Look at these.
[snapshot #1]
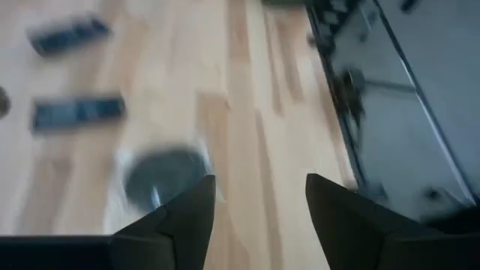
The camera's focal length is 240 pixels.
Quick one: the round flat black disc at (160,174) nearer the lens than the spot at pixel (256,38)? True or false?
true
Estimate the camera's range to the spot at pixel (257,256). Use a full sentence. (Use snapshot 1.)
The camera sees the spot at pixel (257,256) at a depth of 28.5 cm.
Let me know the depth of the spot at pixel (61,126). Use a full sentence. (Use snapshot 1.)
The spot at pixel (61,126) lies at roughly 29.3 cm from the camera.
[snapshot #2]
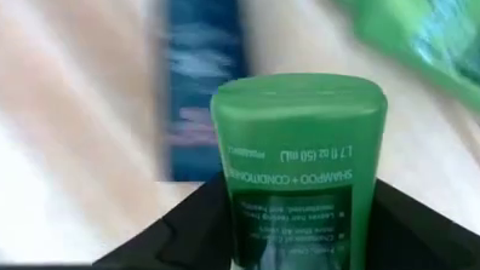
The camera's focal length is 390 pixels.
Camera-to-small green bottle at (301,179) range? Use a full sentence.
The range from the camera to the small green bottle at (301,179) is 7.6 cm.
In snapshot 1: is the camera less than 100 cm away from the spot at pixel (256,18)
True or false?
true
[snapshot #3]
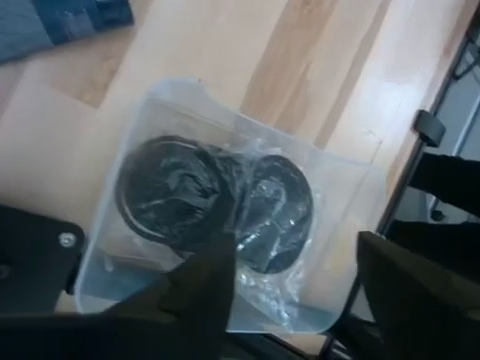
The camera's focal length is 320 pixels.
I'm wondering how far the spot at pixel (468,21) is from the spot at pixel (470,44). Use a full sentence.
The straight-line distance between the spot at pixel (470,44) and the spot at pixel (468,21) is 2.9 cm.
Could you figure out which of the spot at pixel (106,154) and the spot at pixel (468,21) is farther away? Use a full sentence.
In this photo, of the spot at pixel (106,154) and the spot at pixel (468,21), the more distant one is the spot at pixel (468,21).
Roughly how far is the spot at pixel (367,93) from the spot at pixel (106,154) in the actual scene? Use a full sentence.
Measured point to point, the spot at pixel (367,93) and the spot at pixel (106,154) are 27.1 cm apart.
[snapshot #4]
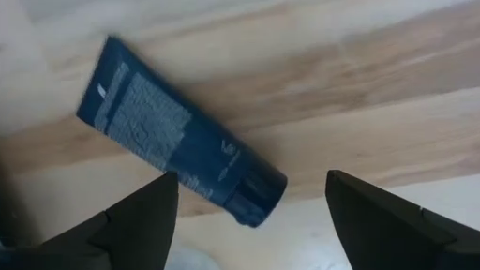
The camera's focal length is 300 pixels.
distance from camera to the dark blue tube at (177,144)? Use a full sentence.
The range from the camera to the dark blue tube at (177,144) is 14.0 cm.
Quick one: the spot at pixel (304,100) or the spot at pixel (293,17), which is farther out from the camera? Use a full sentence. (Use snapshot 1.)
Comparing the spot at pixel (304,100) and the spot at pixel (293,17), the more distant object is the spot at pixel (293,17).
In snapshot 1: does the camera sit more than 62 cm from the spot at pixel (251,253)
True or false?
false
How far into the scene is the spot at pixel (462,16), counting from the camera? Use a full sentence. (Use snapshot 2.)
From where the picture was taken, the spot at pixel (462,16) is about 12.5 cm away.
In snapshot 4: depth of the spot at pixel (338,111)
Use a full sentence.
By my estimate, the spot at pixel (338,111) is 15.0 cm from the camera.
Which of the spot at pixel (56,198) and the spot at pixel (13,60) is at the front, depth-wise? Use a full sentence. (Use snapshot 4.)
Between the spot at pixel (56,198) and the spot at pixel (13,60), the one closer to the camera is the spot at pixel (13,60).
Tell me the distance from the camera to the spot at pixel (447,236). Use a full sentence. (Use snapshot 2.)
The picture puts the spot at pixel (447,236) at a depth of 6.8 cm.
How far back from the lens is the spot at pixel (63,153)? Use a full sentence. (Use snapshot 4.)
Looking through the camera, the spot at pixel (63,153) is about 16.7 cm away.
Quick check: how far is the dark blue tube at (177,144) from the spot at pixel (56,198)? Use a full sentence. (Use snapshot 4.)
The dark blue tube at (177,144) and the spot at pixel (56,198) sit about 9.7 cm from each other.
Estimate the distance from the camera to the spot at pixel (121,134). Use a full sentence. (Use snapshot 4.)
The scene depth at the spot at pixel (121,134) is 14.6 cm.
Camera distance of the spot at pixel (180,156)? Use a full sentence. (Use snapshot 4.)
In camera coordinates, the spot at pixel (180,156) has a depth of 14.1 cm.
